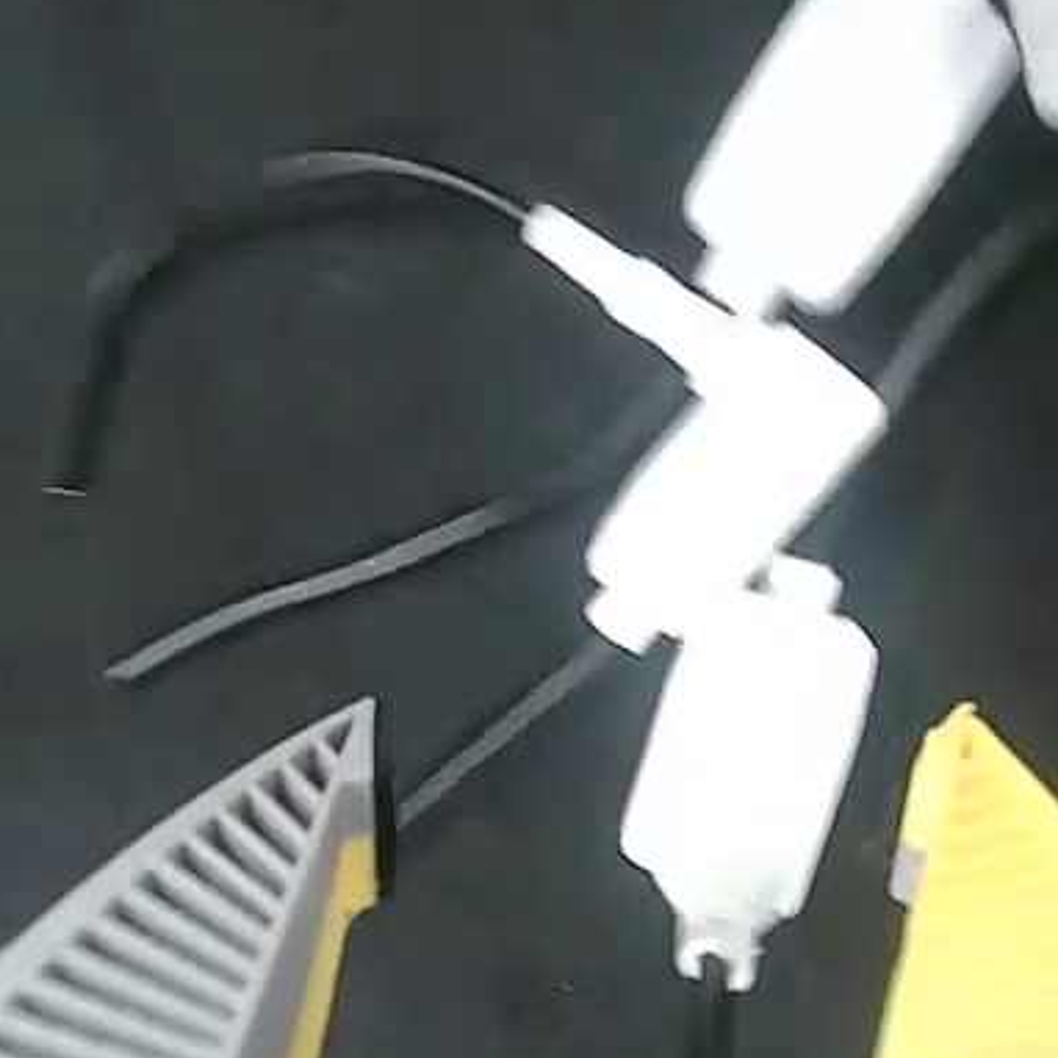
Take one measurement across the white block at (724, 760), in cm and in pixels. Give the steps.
Real size ≈ 3.1 cm
Endpoints: (650, 736), (839, 799)
Size in pixels = √((839 - 650)² + (799 - 736)²) = 199 px
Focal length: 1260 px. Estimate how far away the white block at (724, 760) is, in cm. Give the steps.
Depth = focal length · real size / size in pixels = 1260 · 3.1 / 199 = 19.6 cm
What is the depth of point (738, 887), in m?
0.20
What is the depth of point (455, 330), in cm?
22.1
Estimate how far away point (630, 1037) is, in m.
0.23
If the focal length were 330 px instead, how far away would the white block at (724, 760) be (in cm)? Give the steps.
Depth = focal length · real size / size in pixels = 330 · 3.1 / 199 = 5.1 cm
